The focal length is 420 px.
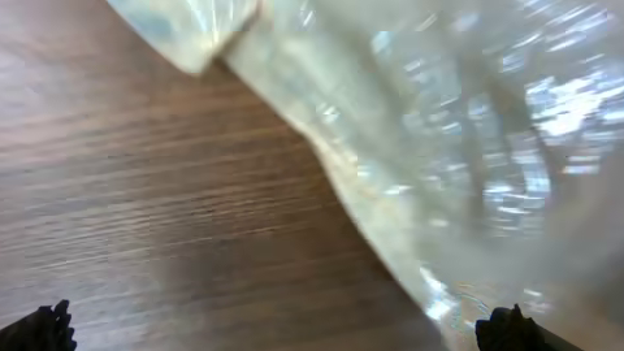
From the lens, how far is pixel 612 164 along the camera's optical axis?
16.1 centimetres

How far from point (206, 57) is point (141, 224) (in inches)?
2.20

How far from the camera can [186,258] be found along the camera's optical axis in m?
0.137

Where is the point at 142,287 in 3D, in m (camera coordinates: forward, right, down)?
(0.136, -0.057, 0.038)

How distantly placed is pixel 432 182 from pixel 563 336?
9.5cm

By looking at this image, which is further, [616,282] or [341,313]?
[616,282]

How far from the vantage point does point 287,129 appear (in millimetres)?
132

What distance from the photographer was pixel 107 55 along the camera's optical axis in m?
0.116

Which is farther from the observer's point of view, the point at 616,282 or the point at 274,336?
the point at 616,282

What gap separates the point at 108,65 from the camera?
11.6cm

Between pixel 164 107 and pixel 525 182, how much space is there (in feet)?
0.412

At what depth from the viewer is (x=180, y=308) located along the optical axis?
14.1cm

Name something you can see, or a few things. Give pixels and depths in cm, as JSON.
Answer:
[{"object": "bag", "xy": [443, 118], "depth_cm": 14.2}]

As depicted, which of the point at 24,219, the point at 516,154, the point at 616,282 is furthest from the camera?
the point at 616,282

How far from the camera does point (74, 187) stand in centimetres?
12.3

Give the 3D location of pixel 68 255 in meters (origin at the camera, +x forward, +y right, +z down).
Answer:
(0.128, -0.078, 0.026)

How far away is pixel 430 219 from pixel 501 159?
0.102ft

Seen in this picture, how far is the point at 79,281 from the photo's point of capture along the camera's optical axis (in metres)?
0.131
